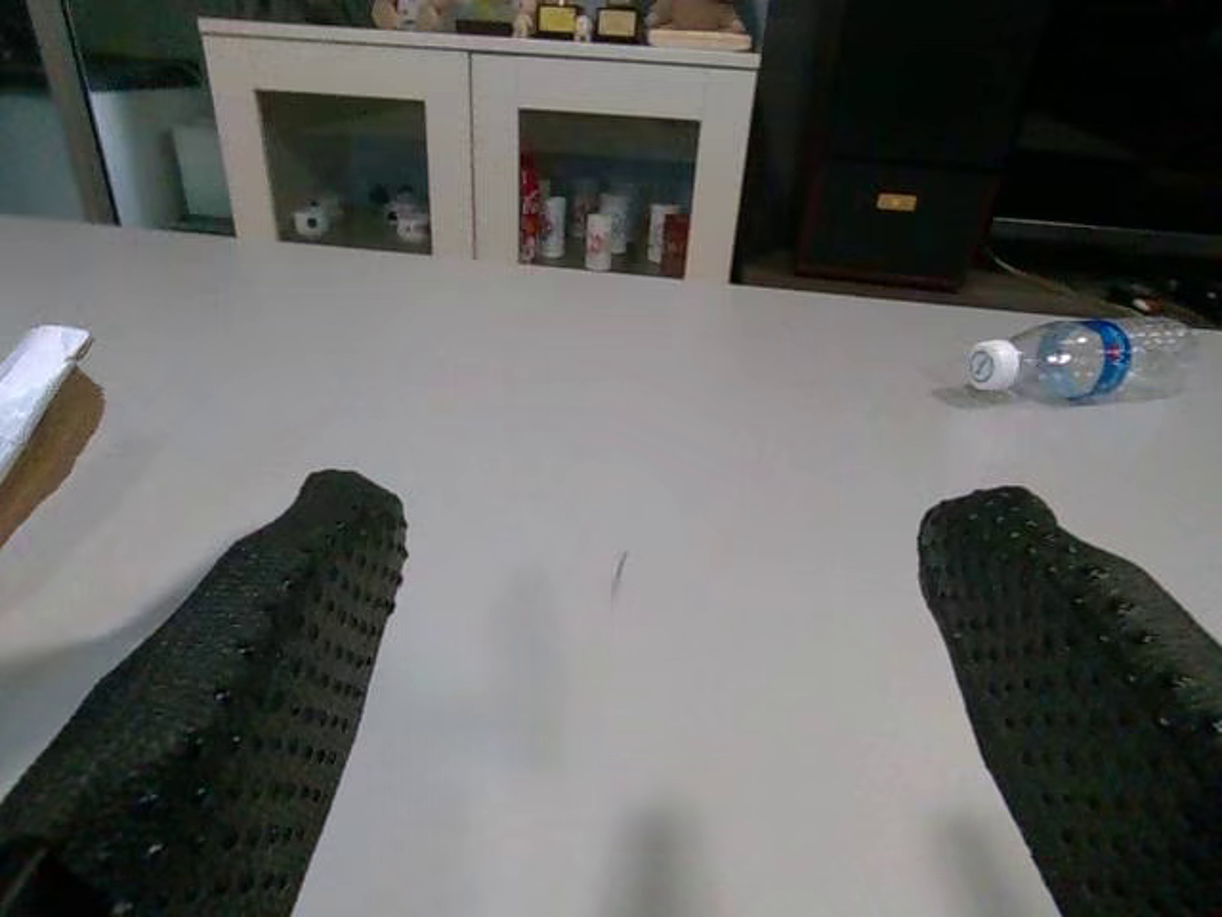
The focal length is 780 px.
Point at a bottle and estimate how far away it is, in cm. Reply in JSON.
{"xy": [1100, 358], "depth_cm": 46.2}
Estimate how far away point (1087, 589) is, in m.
0.074
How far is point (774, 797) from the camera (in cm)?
21.6
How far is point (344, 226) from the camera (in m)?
1.157
